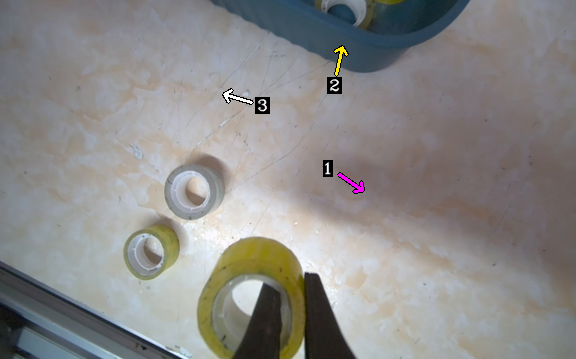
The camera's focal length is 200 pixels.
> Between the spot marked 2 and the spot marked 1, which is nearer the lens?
The spot marked 2 is closer to the camera.
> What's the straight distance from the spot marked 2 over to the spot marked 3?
The distance is about 0.113 meters.
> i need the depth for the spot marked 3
The spot marked 3 sits about 0.193 meters away.
